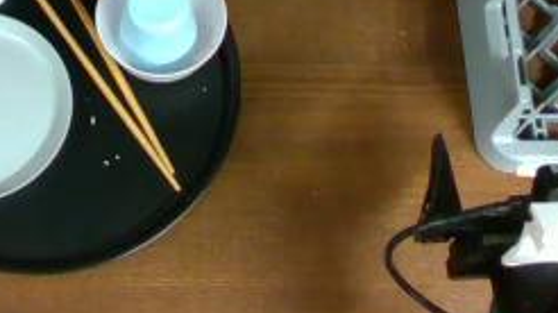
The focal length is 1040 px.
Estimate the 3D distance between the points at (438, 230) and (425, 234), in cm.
1.2
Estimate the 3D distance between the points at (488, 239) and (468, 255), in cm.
1.9
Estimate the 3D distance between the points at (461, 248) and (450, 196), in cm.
3.6
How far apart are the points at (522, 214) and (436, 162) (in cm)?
7.0
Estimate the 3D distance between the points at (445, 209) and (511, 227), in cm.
4.4
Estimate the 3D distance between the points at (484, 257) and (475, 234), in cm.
2.4
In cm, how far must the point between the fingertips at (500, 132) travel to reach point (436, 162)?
6.4
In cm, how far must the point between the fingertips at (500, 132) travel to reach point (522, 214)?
8.3
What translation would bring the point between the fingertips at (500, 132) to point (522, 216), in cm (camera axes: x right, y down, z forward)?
-0.8, 5.2, -6.7
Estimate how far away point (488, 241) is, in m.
0.701
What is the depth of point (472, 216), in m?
0.709
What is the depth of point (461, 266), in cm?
73.1
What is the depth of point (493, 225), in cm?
70.5
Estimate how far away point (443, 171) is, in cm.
73.9
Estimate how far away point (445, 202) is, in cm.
71.6
